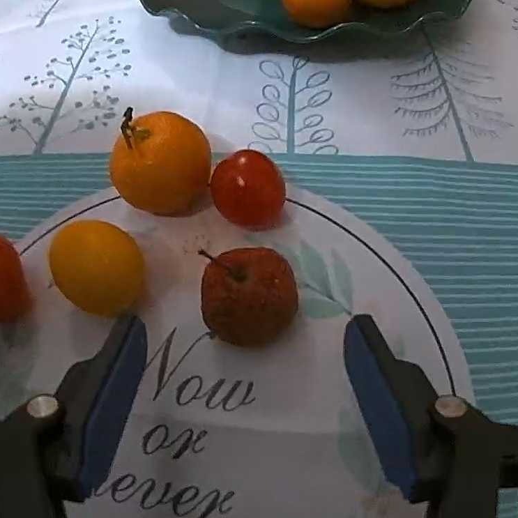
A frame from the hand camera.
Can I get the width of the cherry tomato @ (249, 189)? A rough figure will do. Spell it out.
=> Three centimetres.
